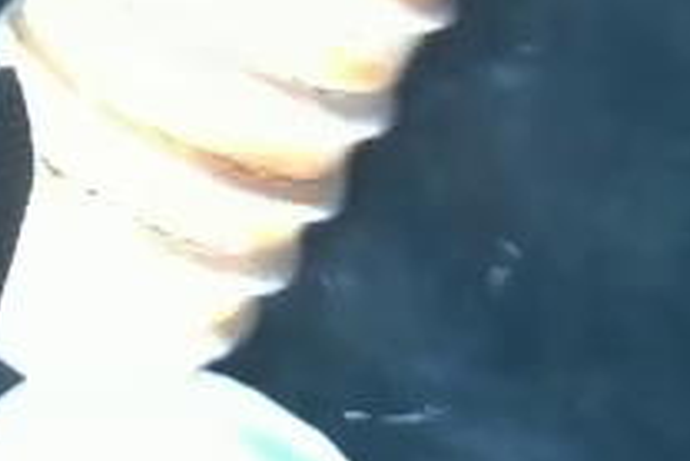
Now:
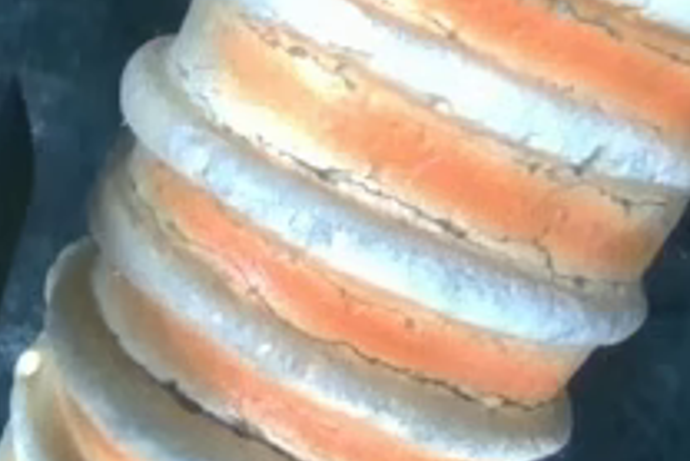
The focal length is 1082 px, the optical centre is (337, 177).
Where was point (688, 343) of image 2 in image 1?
[443, 151]
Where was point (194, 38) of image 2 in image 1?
out of view
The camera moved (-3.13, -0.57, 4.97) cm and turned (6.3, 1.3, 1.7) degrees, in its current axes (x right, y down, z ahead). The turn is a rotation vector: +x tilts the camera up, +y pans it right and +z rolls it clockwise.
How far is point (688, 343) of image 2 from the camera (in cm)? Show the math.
Same point in image 1: (443, 151)
Lens distortion: small
Corrected for the turn = (443, 151) rotated by (-6.3, -1.3, -1.7) degrees = (419, 267)
Parallax in x = 419 - 688 = -269 px
Pixels from centre = 419 - 337 = 82 px
Depth = (focal length · move right - pixels from centre · move ahead) / parallax = (1082 · (-3.13) - 82 · 4.97) / (-269) = (-3386.66 - 407.54) / (-269) = -3794.2 / (-269) = 14.1 cm
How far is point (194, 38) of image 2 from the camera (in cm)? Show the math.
Same point in image 1: out of view, so can't triangulate
Depth ≈ 10.7 cm
